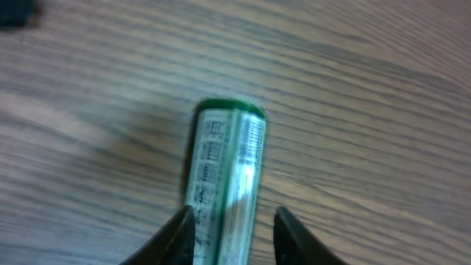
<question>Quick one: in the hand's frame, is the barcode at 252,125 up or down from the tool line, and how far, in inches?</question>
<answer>Up by 0.9 inches</answer>
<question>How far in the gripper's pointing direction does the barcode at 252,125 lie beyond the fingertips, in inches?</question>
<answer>1.6 inches</answer>
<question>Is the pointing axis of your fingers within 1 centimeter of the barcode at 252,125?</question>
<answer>Nope</answer>
